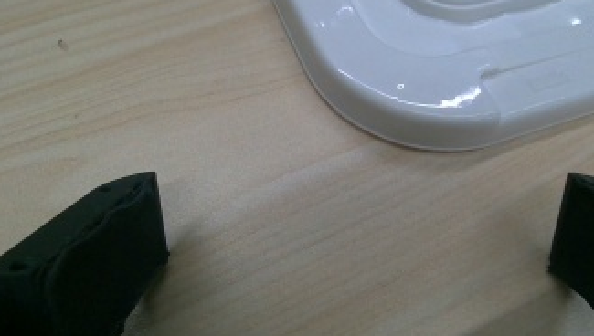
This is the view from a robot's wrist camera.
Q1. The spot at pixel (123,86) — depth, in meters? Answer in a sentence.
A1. Measured from the camera, the spot at pixel (123,86) is 0.124 m away.

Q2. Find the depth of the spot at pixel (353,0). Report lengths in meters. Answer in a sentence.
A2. The camera sees the spot at pixel (353,0) at a depth of 0.118 m.

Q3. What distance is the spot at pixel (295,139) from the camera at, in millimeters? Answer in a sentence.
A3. The estimated depth of the spot at pixel (295,139) from the camera is 112 mm.

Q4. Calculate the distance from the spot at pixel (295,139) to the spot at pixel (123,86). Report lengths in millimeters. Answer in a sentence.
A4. The estimated distance from the spot at pixel (123,86) to the spot at pixel (295,139) is 56 mm.

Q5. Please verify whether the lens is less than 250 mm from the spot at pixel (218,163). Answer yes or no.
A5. Yes.

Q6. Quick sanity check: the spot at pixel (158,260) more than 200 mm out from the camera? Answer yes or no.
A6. No.

